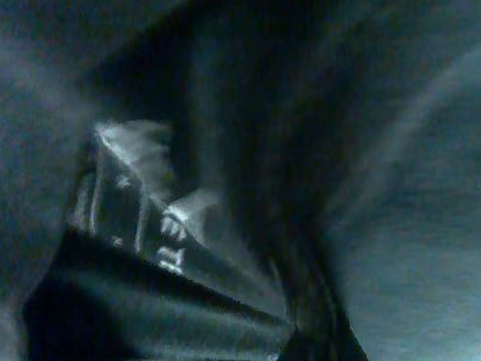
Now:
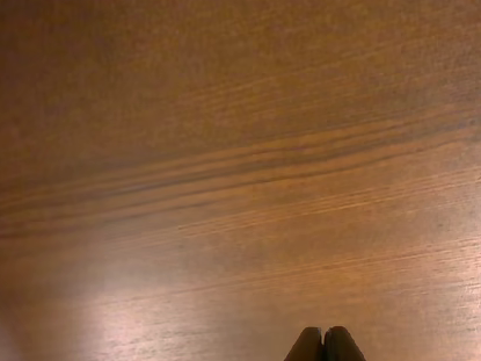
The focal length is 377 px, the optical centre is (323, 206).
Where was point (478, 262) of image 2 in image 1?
out of view
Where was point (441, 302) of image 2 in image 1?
out of view
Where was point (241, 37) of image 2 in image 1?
out of view
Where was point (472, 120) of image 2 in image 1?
out of view
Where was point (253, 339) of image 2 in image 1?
out of view
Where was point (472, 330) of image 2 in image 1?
out of view
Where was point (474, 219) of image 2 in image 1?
out of view
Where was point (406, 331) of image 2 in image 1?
out of view
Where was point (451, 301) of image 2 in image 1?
out of view
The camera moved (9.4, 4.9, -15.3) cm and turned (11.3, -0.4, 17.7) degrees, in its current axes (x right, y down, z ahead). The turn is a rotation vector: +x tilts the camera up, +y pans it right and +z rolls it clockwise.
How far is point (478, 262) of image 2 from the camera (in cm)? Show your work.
Same point in image 1: out of view, so can't triangulate
Depth by eye ~ 27.4 cm
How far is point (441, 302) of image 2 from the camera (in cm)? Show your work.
Same point in image 1: out of view, so can't triangulate
Depth by eye ~ 28.7 cm
